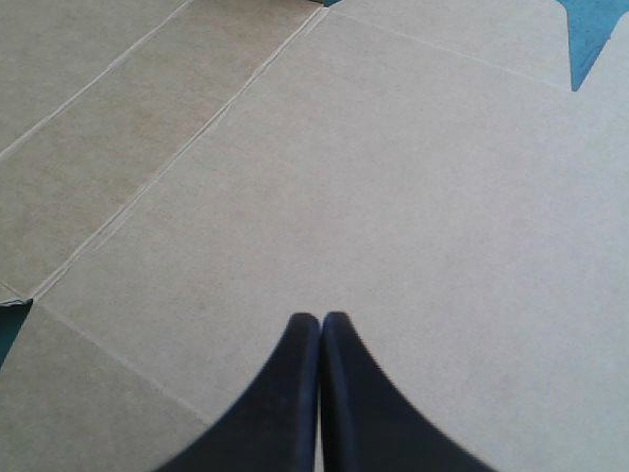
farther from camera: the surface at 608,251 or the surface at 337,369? surface at 608,251
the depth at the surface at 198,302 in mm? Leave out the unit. 263
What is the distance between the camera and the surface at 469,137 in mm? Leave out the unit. 317
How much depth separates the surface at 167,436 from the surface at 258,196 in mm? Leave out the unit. 67
